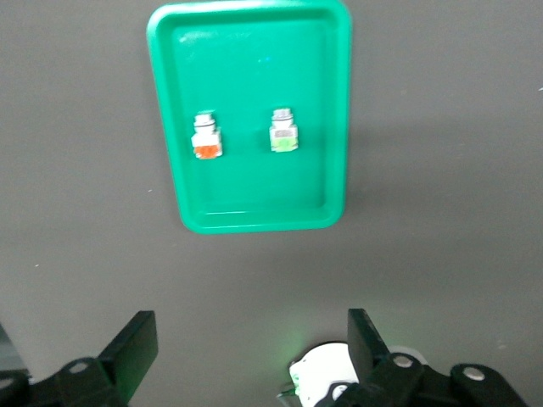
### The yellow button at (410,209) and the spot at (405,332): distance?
No yellow button in view, so I can't say.

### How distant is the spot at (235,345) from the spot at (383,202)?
16.9in

